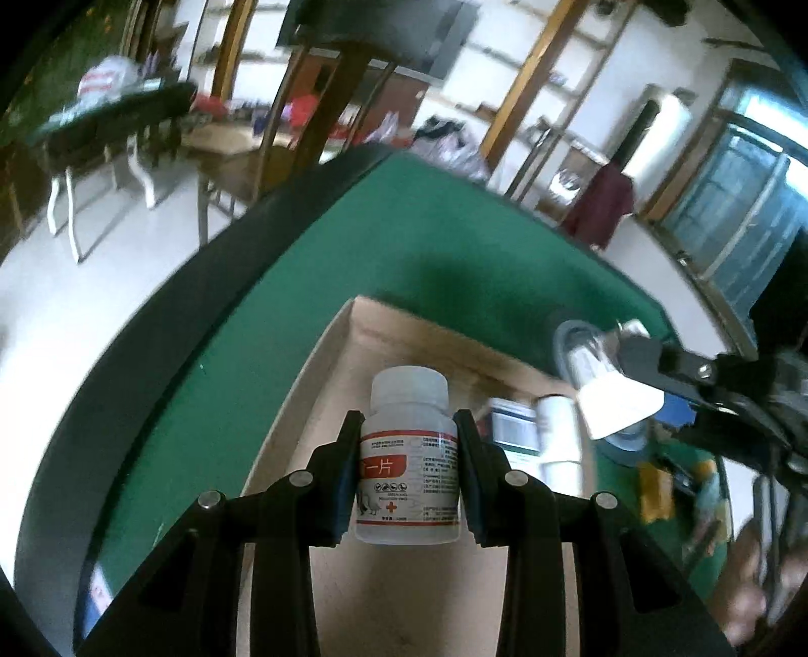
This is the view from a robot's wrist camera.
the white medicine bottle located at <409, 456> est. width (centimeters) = 3.1
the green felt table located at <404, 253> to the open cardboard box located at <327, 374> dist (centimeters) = 16.7
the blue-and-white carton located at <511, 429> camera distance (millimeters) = 164
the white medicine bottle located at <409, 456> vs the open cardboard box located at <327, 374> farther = open cardboard box
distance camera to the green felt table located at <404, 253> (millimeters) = 299
